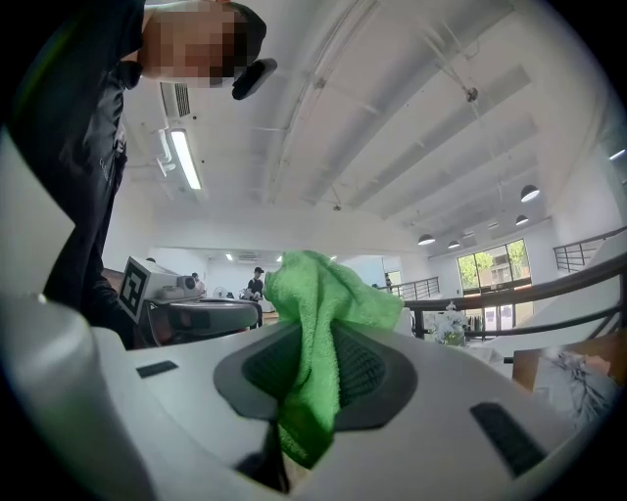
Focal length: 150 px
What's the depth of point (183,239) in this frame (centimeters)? 275.0
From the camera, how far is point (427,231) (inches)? 196.5
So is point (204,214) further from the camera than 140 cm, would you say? yes
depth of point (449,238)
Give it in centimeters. 455.0
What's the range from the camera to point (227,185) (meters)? 2.818
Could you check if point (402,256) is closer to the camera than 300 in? yes
